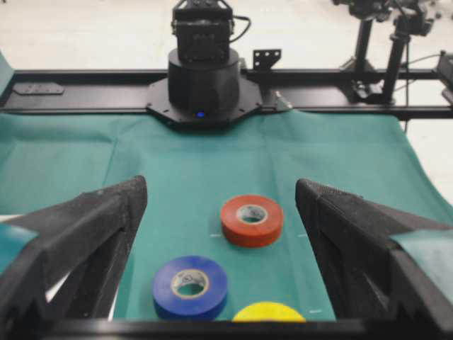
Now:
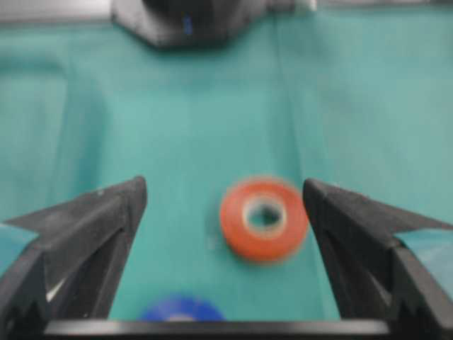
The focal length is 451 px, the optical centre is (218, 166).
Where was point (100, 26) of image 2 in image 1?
[139, 116]
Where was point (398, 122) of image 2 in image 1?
[350, 173]
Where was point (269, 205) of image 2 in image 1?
[255, 209]
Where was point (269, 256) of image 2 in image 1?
[254, 235]
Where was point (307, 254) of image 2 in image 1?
[282, 242]
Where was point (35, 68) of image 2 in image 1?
[89, 138]
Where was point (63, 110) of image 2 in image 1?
[108, 162]
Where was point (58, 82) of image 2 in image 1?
[105, 146]
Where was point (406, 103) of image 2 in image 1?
[356, 163]
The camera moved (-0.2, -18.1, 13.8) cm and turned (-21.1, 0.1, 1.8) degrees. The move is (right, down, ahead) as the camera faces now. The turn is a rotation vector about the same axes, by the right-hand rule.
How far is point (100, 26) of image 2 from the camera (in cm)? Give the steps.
In image 1: (139, 116)
Lens distortion: small
Without the rotation = (139, 116) rotated by (21.1, -0.1, -1.8) degrees = (124, -65)
Shift in y = -65 - 26 = -91 px
Pixels from centre = -65 - 166 = -231 px
Depth = (focal length · move down - pixels from centre · move ahead) / shift = (451 · (-18.1) - (-231) · 13.8) / (-91) = (-8163.1 - (-3187.8)) / (-91) = -4975.3 / (-91) = 54.7 cm
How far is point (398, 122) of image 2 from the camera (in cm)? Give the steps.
In image 1: (350, 173)
Lens distortion: small
Without the rotation = (350, 173) rotated by (21.1, -0.1, -1.8) degrees = (355, -5)
Shift in y = -5 - 122 = -127 px
Pixels from centre = -5 - 166 = -171 px
Depth = (focal length · move down - pixels from centre · move ahead) / shift = (451 · (-18.1) - (-171) · 13.8) / (-127) = (-8163.1 - (-2359.8)) / (-127) = -5803.3 / (-127) = 45.7 cm
